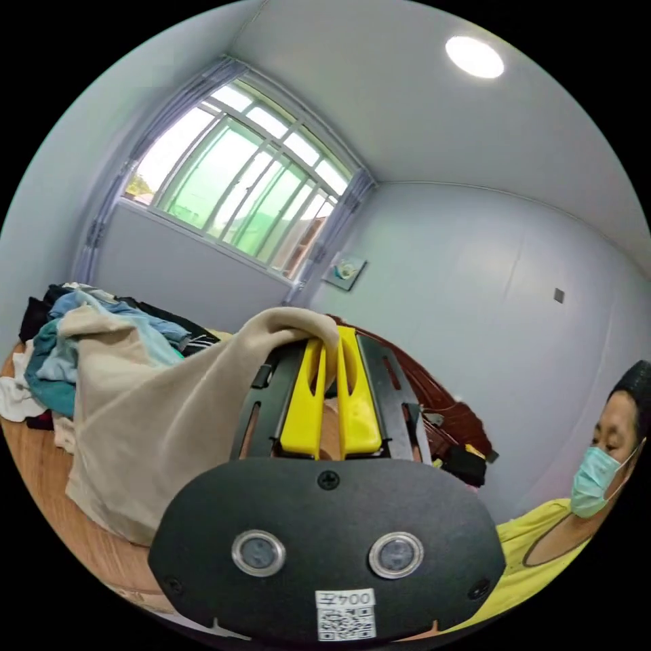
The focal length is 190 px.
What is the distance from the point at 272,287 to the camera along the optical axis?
294.1cm

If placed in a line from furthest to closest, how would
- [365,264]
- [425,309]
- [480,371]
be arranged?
1. [365,264]
2. [425,309]
3. [480,371]

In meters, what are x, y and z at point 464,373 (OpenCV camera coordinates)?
(1.385, 0.430, 1.623)

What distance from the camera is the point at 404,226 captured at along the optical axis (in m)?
2.476

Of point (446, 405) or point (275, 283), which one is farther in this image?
point (275, 283)

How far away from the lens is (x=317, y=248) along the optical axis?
3.025m

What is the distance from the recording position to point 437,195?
7.206 feet

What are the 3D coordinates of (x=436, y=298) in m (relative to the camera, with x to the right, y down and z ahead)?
(1.255, -0.386, 1.986)

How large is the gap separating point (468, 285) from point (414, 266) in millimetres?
735

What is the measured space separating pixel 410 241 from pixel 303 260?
69.09 inches

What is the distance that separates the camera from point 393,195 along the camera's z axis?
273.6 cm

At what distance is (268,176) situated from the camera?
2.180 metres

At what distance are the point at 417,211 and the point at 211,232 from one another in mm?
2960

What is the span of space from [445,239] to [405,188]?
1417 mm

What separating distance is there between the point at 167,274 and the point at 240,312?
1214 millimetres

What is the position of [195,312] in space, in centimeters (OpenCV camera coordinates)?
(-183.4, -25.7, 228.5)

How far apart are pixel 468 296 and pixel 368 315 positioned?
4.198 ft

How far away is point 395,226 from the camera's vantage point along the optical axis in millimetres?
2568

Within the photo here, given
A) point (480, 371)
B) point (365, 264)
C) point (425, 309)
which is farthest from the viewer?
point (365, 264)

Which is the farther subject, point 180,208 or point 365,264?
point 365,264

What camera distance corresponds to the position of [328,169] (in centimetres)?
261.4

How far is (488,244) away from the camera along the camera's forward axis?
1.645 m
